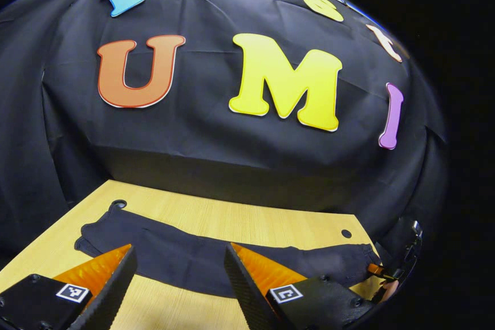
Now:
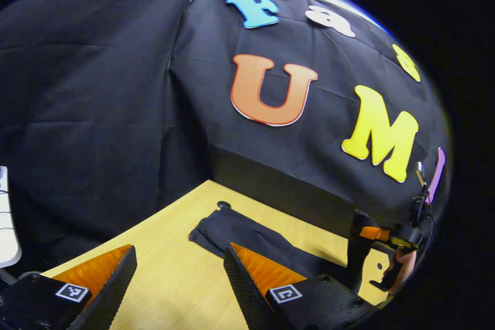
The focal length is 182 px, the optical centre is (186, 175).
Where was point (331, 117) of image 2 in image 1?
[209, 78]
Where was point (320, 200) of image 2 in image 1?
[226, 175]
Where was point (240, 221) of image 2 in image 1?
[128, 220]
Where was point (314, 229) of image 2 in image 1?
[235, 209]
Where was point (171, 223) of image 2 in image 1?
[62, 234]
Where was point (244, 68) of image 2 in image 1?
[107, 57]
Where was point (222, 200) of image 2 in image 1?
[118, 199]
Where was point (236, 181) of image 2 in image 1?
[133, 175]
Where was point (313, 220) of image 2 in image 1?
[230, 197]
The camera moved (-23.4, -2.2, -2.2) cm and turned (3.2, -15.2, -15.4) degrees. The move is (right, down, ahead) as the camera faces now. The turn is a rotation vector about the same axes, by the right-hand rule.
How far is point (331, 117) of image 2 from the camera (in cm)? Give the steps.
Match in image 1: (209, 78)
Lens distortion: too large to triangulate
Depth by eye ≈ 44.0 cm
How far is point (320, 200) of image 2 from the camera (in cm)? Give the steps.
Match in image 1: (226, 175)
Lens distortion: too large to triangulate
Depth by eye ≈ 54.5 cm
